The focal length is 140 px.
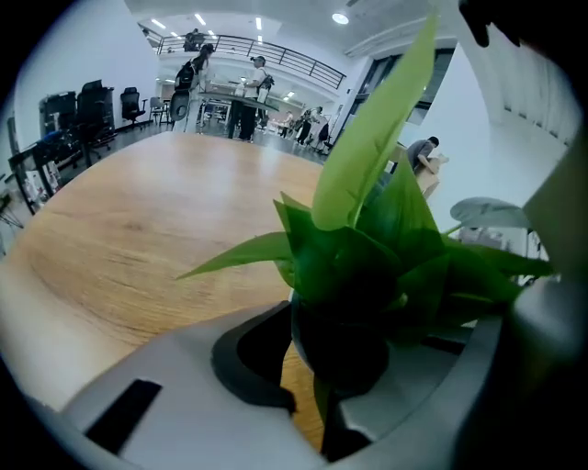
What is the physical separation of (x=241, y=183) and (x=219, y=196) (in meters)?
0.093

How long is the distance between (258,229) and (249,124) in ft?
10.542

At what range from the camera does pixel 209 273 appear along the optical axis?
0.153 meters

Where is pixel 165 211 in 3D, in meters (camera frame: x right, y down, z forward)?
(-0.225, -0.039, 0.191)

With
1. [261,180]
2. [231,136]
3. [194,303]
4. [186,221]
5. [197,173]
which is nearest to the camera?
[194,303]

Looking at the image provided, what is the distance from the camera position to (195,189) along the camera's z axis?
259 millimetres

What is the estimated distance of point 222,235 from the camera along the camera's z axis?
205 millimetres

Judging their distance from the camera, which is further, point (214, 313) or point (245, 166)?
point (245, 166)

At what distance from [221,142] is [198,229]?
0.622 m

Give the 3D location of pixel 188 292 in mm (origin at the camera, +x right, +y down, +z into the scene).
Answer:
(-119, 66, 128)

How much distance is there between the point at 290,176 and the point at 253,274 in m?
0.419

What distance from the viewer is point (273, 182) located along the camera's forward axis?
40.8 centimetres

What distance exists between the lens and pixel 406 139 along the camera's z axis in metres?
2.297

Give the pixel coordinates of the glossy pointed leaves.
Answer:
(367,249)

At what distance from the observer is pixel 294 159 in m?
0.727

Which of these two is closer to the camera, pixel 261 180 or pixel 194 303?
pixel 194 303

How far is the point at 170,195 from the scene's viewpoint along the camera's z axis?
0.218 m

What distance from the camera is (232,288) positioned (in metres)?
0.152
